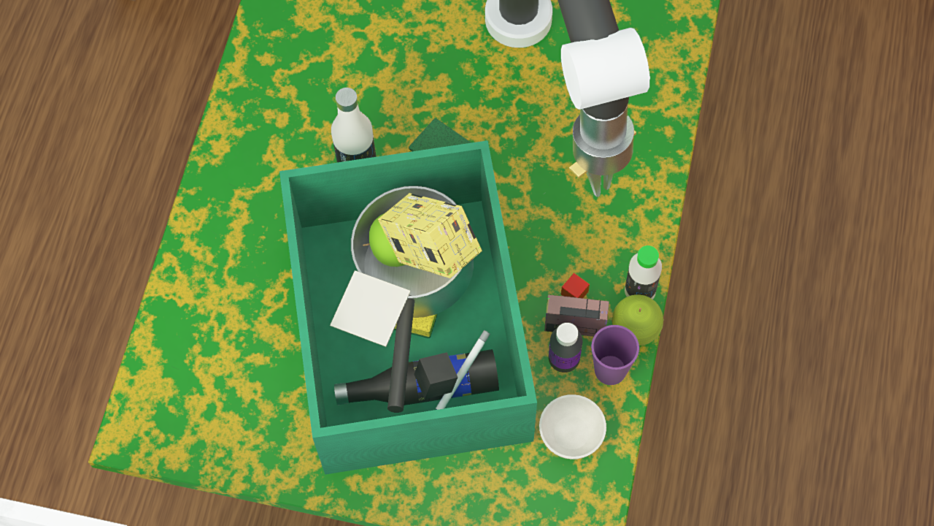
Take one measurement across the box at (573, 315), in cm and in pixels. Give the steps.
Real size: about 8.7 cm
Endpoints: (546, 312), (606, 319)
Size in the image = sqrt((606 - 546)^2 + (319 - 312)^2) = 60 px
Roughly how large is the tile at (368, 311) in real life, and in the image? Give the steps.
Real size: about 8.4 cm
Endpoints: (358, 336), (382, 281)
Size in the image = sqrt((382 - 358)^2 + (336 - 281)^2) = 60 px
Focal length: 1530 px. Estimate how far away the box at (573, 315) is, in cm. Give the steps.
Distance = focal length * real size / size in the image = 1530 * 8.7 / 60 = 221.8 cm
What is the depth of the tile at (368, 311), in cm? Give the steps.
Distance = focal length * real size / size in the image = 1530 * 8.4 / 60 = 214.2 cm
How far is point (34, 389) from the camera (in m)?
3.16
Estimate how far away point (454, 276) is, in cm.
215.0
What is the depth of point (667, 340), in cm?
318.6
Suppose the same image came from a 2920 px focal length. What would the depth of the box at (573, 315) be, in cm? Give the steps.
Distance = focal length * real size / size in the image = 2920 * 8.7 / 60 = 423.4 cm
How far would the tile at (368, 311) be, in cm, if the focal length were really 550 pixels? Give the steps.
Distance = focal length * real size / size in the image = 550 * 8.4 / 60 = 77.0 cm
